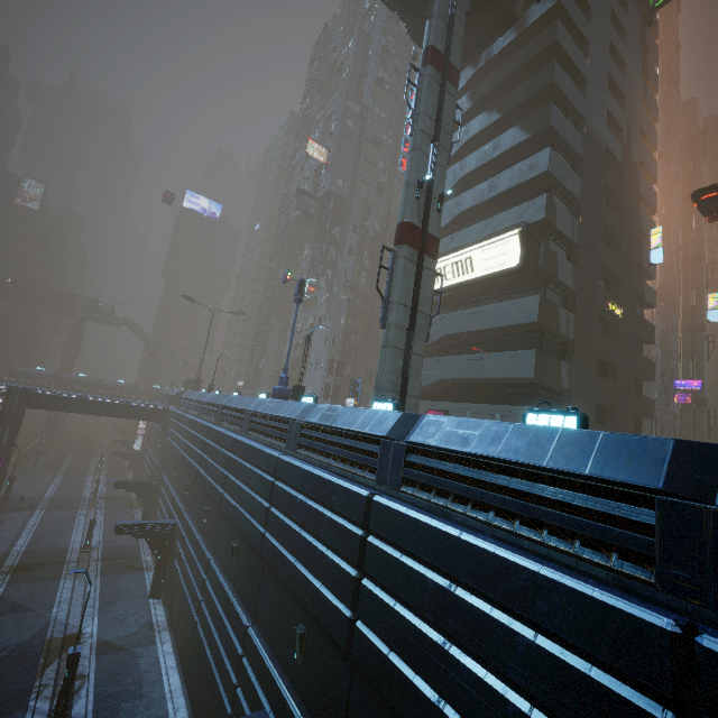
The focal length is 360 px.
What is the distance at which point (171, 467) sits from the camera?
32.5 m

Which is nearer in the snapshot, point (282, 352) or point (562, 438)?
point (562, 438)

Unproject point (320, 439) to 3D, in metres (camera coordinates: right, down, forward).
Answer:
(-1.38, 2.86, 12.81)

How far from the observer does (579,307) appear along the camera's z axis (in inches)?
851

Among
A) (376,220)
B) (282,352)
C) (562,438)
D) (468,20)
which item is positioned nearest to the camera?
(562,438)

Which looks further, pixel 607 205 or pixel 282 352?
pixel 282 352

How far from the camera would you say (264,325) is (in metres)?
56.2

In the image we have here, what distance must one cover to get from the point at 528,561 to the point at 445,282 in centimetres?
2119

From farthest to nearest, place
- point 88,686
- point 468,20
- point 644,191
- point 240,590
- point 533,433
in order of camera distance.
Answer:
point 644,191 → point 468,20 → point 88,686 → point 240,590 → point 533,433

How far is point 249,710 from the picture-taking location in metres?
11.6

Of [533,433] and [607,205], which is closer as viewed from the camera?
[533,433]

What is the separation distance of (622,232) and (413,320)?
2151cm

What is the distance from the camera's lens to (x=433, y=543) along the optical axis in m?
7.07

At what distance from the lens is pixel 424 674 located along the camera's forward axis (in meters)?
6.60

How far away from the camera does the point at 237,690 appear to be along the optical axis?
40.7ft

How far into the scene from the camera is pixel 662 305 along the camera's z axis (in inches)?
1683

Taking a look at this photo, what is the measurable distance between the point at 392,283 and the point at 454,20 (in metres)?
14.3

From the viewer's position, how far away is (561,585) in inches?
202

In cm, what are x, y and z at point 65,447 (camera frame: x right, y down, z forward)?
(-5797, 1740, 7094)

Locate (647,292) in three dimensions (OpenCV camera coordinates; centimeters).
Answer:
(2277, -526, 2830)

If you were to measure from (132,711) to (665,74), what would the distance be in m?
80.3

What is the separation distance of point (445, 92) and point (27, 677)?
33.4 meters

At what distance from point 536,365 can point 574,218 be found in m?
11.0
